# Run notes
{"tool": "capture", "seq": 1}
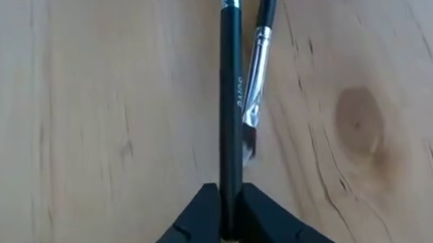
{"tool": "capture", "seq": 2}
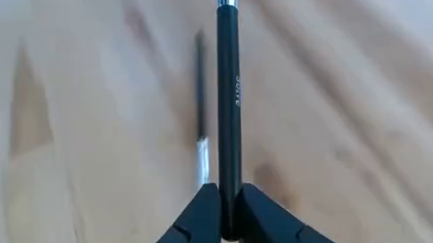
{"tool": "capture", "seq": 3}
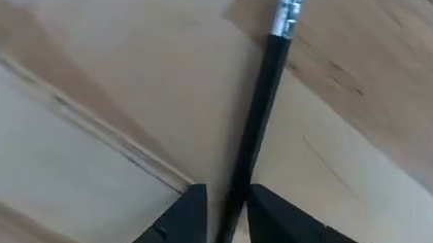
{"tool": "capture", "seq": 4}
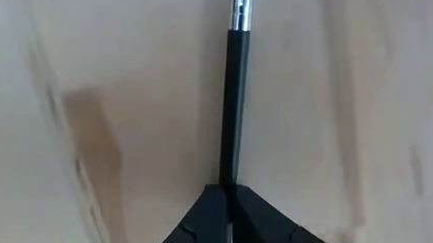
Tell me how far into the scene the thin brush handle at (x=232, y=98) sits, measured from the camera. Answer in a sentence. The thin brush handle at (x=232, y=98) appears at a camera distance of 3.0 inches.
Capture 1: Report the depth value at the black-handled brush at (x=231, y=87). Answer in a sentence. The camera sees the black-handled brush at (x=231, y=87) at a depth of 4.2 inches.
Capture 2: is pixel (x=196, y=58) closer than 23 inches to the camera yes
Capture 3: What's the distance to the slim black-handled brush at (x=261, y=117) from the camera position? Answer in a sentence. Measured from the camera, the slim black-handled brush at (x=261, y=117) is 3.6 inches away.
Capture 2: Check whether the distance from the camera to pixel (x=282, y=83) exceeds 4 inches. yes
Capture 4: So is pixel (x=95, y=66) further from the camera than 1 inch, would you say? yes
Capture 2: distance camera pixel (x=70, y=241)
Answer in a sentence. The range from the camera to pixel (x=70, y=241) is 7.1 inches.
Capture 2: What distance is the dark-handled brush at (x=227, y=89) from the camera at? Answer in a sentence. The dark-handled brush at (x=227, y=89) sits 4.4 inches from the camera.
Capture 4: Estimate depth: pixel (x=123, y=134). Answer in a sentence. The camera is separated from pixel (x=123, y=134) by 3.0 inches.
